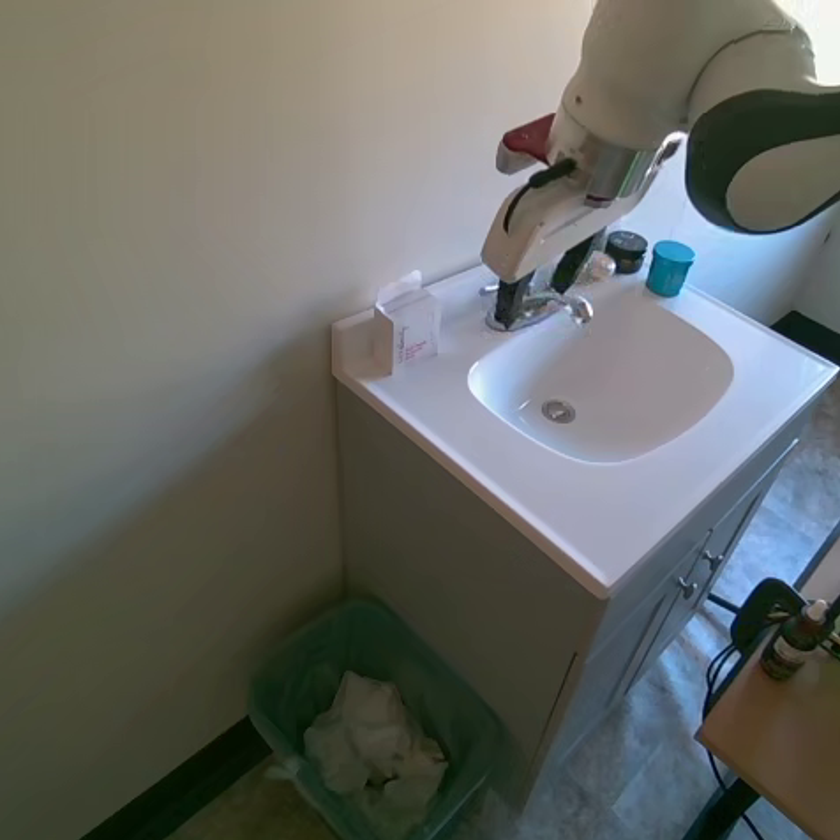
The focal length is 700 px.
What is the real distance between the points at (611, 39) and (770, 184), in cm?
14.8
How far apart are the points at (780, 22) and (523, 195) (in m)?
0.208
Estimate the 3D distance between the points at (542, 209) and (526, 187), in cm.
2.2
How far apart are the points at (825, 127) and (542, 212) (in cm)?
20.4
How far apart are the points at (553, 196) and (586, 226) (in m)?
0.084
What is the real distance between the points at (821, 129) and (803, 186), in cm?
3.4
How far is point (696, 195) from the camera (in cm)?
47.0
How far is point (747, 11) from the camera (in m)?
0.463
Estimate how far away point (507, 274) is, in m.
0.575
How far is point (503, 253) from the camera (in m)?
0.565
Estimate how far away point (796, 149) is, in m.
0.426
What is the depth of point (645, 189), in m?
0.665
